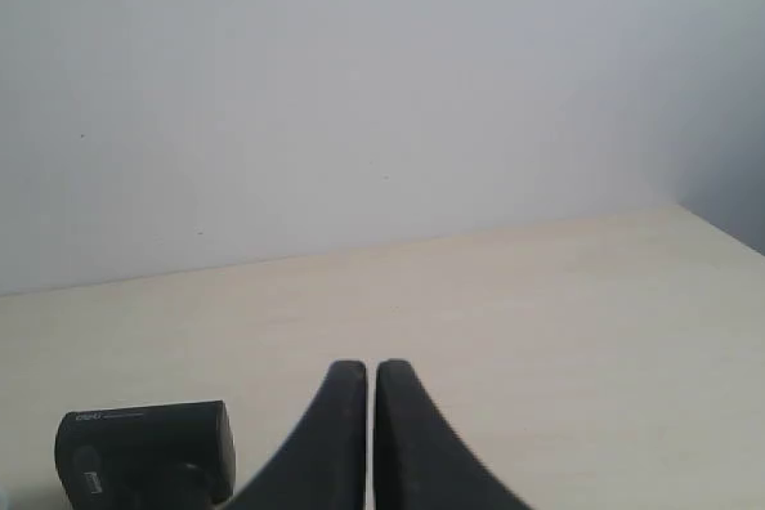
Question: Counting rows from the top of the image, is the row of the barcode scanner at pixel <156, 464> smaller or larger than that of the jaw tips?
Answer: The row number is larger for the barcode scanner at pixel <156, 464>.

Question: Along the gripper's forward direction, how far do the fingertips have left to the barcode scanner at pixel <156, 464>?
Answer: That'd be 0.203 metres.

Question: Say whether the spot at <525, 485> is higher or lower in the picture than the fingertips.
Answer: The spot at <525, 485> is lower in the picture.

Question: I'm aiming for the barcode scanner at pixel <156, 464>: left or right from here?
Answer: Left, as far as I can tell.

